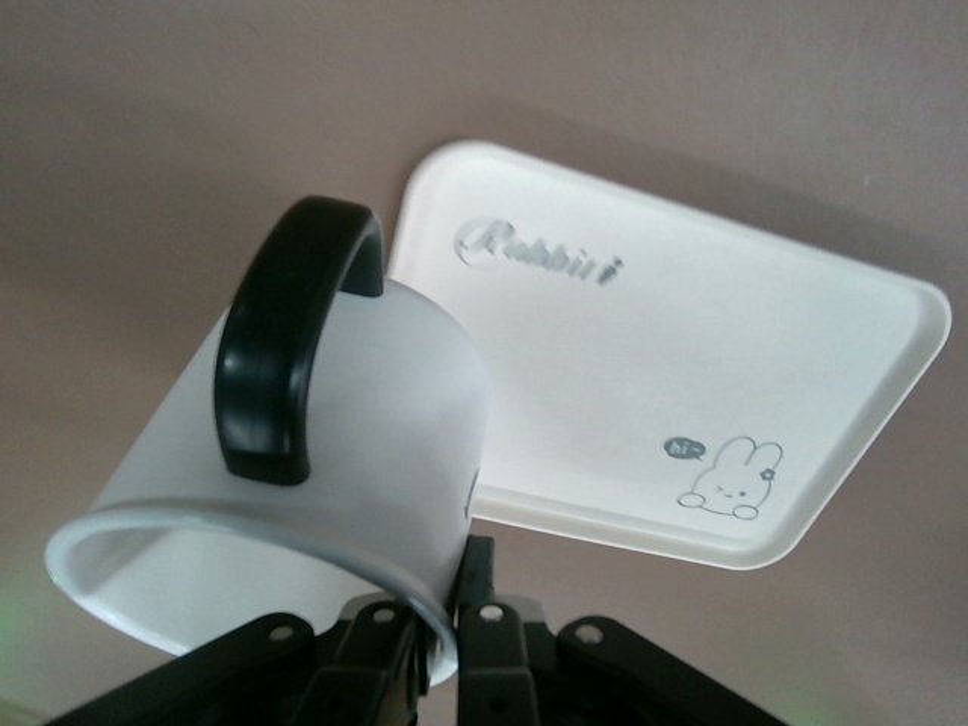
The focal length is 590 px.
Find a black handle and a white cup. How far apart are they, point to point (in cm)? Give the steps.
Black handle: at (324, 248), depth ≈ 10.6 cm
White cup: at (186, 551), depth ≈ 15.8 cm
Difference in the image plane ≈ 8.8 cm
Depth difference = 15.8 - 10.6 = 5.2 cm
Straight-line distance = sqrt(difference in the image plane^2 + depth difference^2) = sqrt(8.8^2 + 5.2^2) = 10.2 cm
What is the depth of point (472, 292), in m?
0.314
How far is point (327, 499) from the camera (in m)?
0.110
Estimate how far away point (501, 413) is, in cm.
35.2
